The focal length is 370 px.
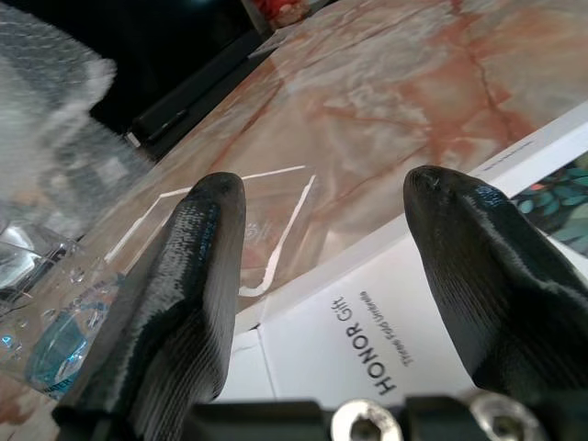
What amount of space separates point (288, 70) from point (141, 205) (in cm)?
31.3

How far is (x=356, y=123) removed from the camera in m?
0.293

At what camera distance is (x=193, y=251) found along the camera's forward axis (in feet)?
0.201

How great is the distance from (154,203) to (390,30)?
0.357 meters

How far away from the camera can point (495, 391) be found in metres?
0.066

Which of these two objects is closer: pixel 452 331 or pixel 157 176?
pixel 452 331

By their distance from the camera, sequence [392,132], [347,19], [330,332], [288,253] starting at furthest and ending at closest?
[347,19] > [392,132] > [288,253] > [330,332]

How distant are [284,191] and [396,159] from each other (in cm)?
7.7

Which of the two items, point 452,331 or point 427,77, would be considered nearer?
point 452,331

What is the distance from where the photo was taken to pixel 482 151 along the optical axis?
0.193 metres

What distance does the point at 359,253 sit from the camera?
16.2cm

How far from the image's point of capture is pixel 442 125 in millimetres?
231

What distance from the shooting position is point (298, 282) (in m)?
0.170

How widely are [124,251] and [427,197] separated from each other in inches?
11.53

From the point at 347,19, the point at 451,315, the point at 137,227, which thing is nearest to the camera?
the point at 451,315

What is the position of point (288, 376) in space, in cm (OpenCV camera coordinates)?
(-0.2, 5.3, 12.5)

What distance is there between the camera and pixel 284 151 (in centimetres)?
31.9

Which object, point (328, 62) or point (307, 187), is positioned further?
point (328, 62)

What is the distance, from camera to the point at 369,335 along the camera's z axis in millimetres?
121

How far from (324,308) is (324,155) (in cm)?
15.5

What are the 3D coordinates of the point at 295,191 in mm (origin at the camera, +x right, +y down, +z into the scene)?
(0, -18, 250)

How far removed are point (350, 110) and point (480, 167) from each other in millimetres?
168

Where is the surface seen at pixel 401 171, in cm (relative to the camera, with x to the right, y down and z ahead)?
(6.1, -2.7, 21.3)
